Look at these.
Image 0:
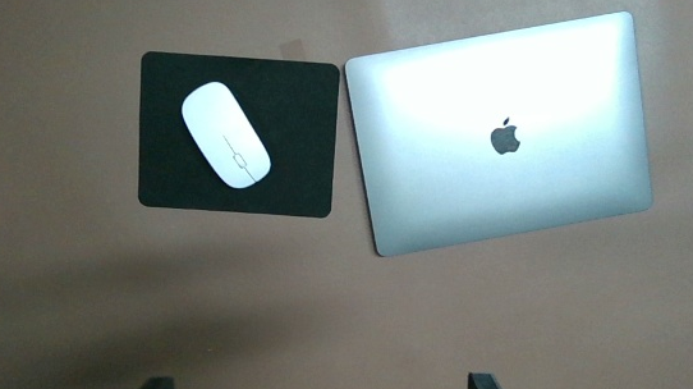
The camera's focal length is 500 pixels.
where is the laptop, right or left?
Right.
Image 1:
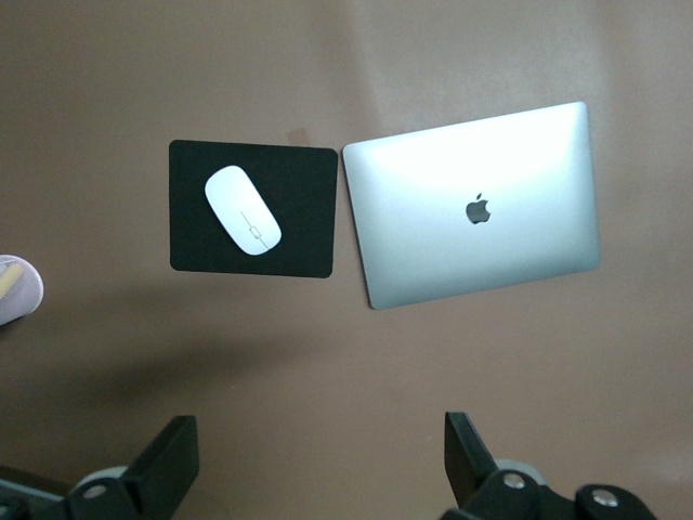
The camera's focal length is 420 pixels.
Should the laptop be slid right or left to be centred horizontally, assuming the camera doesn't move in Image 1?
Left.
